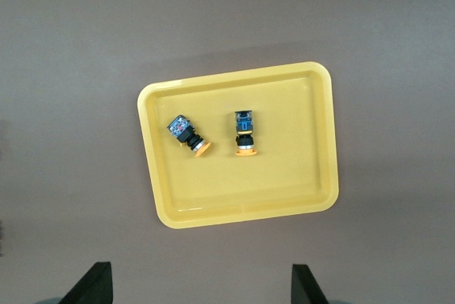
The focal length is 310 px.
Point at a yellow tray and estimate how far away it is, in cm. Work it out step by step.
Location: (219, 186)
Edge pixels: (147, 158), (334, 133)
Span in the image = √((334 - 147)² + (158 - 133)²) = 189 px
Actual span ≈ 33.2 cm
Depth = focal length × actual span / span in the image = 310 × 33.2 / 189 = 54.5 cm
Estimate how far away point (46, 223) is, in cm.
60.2
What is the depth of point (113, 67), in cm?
54.6
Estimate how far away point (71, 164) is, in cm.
58.0
